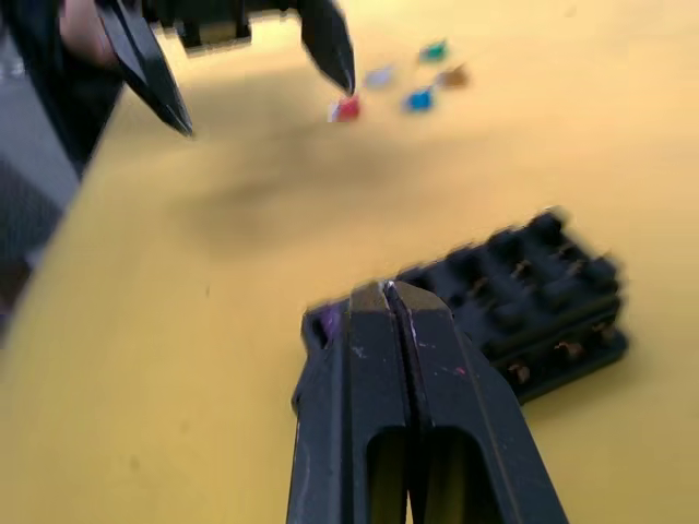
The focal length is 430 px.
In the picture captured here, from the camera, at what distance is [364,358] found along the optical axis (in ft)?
0.21

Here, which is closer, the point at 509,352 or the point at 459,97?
the point at 509,352

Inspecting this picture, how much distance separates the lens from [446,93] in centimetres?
27.4

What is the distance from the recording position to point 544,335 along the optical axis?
127 millimetres

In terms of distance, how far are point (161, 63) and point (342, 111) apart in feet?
0.40

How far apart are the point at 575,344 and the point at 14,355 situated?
216mm

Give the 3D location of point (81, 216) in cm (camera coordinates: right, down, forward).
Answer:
(-15.4, -2.1, 24.0)

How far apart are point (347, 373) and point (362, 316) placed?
12 mm

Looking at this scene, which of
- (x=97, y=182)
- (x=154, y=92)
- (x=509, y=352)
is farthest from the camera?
(x=97, y=182)

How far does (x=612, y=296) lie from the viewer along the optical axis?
130 mm

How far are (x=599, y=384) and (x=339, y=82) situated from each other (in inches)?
6.59

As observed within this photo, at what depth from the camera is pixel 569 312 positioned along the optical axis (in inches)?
5.01

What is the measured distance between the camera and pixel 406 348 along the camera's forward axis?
70mm

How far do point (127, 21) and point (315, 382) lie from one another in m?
0.18

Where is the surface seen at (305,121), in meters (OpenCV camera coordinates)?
(-0.030, -0.085, 0.275)

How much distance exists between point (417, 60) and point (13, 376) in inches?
11.79

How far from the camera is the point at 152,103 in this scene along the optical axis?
0.17 meters

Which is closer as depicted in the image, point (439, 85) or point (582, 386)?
point (582, 386)

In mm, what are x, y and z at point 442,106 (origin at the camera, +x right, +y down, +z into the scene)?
(56, -91, 264)

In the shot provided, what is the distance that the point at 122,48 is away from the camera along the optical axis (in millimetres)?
172

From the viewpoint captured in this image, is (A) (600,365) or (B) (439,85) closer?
(A) (600,365)

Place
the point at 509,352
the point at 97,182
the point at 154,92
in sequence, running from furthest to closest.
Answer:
the point at 97,182, the point at 154,92, the point at 509,352

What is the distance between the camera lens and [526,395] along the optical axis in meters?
0.13
